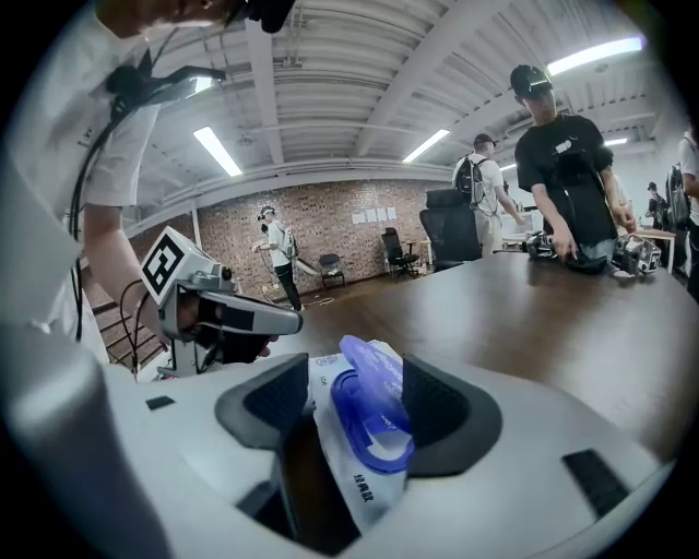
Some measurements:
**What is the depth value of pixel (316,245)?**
Around 3.53 meters.

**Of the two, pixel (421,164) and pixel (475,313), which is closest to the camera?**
Pixel (475,313).

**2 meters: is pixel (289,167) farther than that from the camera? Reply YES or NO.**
YES.

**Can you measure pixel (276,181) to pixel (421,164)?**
Around 3.34 meters.

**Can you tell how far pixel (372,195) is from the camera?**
Around 3.73 meters.

